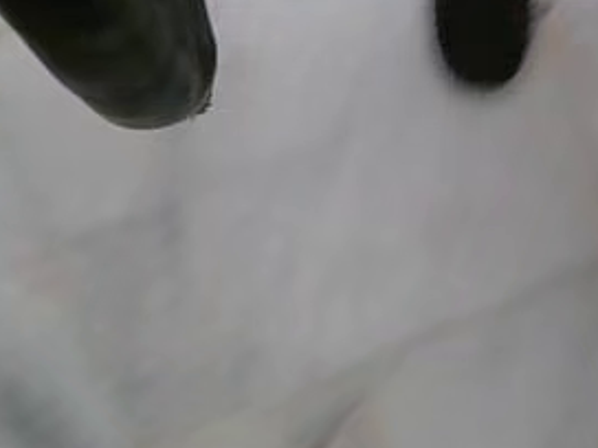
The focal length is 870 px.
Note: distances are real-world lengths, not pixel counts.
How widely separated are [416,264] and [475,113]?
117mm

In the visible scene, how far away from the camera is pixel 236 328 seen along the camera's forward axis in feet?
2.118

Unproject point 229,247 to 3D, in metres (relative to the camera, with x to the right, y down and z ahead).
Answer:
(-0.048, 0.015, 0.642)

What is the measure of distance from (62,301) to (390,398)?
24.4cm

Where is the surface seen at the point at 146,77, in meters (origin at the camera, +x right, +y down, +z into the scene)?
(-0.016, -0.015, 0.093)

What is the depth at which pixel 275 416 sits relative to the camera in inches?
25.48

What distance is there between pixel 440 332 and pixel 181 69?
54.9 centimetres

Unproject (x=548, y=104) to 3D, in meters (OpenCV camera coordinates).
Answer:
(0.178, -0.086, 0.602)

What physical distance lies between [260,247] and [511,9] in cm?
24.4

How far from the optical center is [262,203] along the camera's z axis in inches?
25.05

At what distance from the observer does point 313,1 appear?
2.033ft

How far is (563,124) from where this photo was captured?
60.1cm

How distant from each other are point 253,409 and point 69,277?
162 mm

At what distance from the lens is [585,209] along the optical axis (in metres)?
0.602

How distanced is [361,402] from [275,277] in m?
0.109

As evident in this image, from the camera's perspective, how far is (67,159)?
0.653 m

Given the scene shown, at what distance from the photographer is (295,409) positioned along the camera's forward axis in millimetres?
645

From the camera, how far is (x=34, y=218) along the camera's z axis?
658 millimetres
